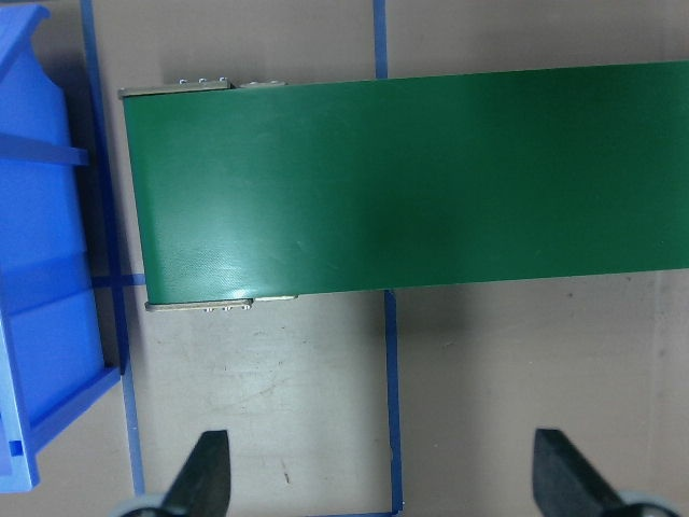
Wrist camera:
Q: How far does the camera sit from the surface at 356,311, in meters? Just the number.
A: 0.44
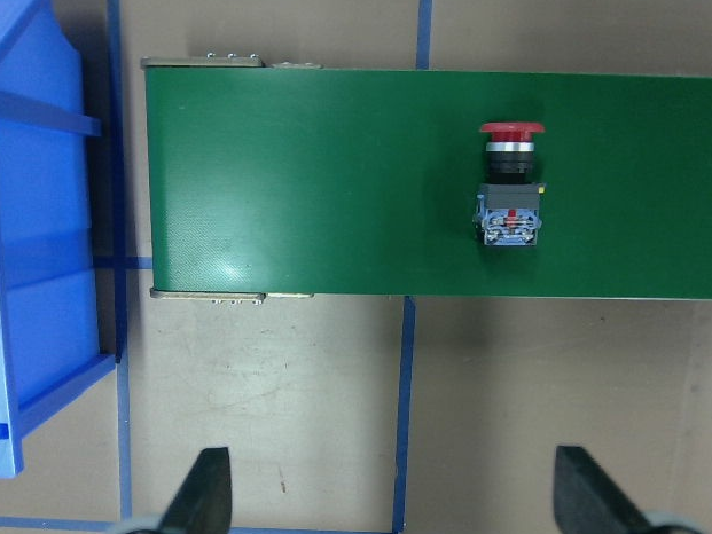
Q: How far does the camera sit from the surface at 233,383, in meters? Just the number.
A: 0.45
